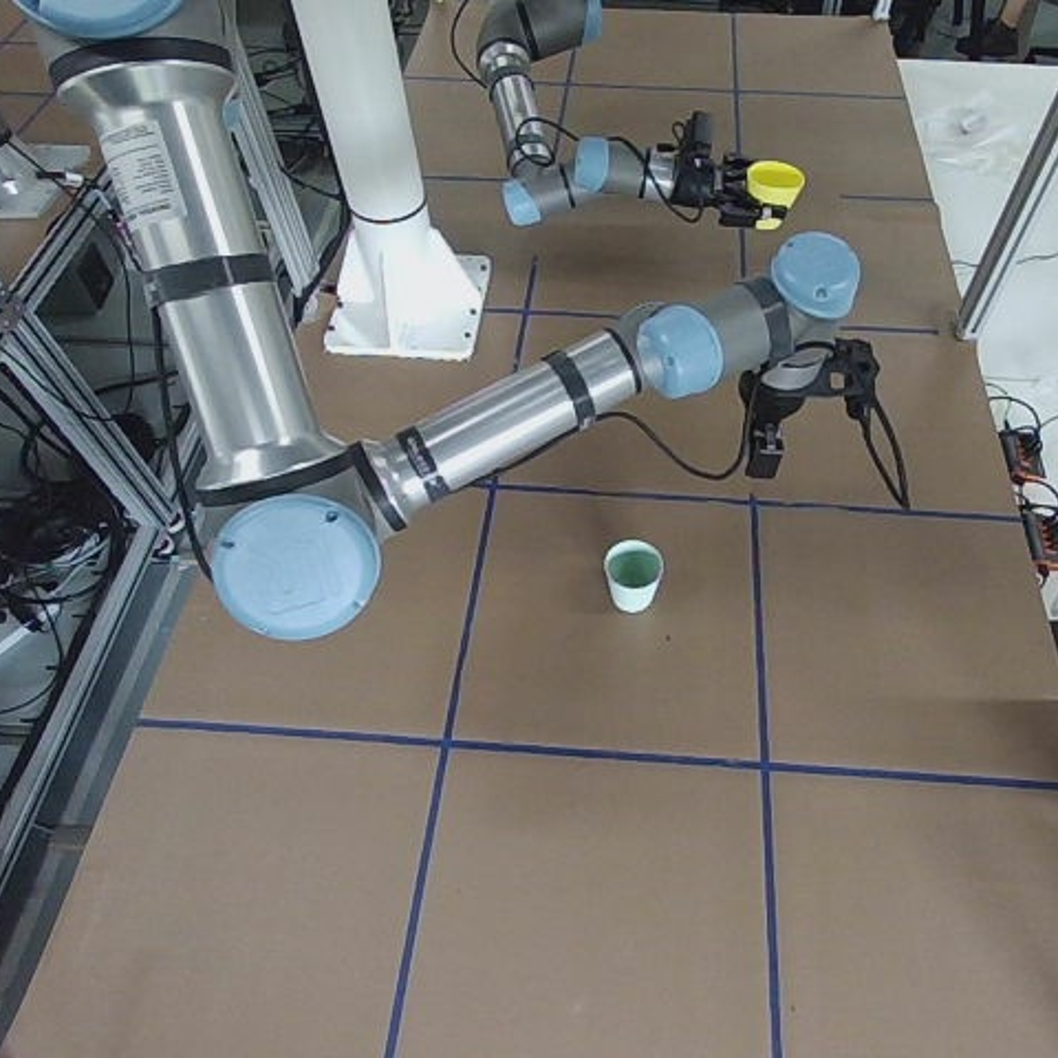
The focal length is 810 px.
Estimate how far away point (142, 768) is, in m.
1.004
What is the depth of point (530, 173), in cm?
133.7
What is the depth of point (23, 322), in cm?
159.3
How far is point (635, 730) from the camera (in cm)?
103.2
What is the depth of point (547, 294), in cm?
151.1
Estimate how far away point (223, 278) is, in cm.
56.9
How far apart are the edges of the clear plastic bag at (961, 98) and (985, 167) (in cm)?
21.2
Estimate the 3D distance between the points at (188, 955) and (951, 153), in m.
2.142
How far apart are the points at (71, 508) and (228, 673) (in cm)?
130.9
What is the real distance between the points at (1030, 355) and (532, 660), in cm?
115.2
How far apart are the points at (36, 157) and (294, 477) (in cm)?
169.7
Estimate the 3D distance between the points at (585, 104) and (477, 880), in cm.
167.8
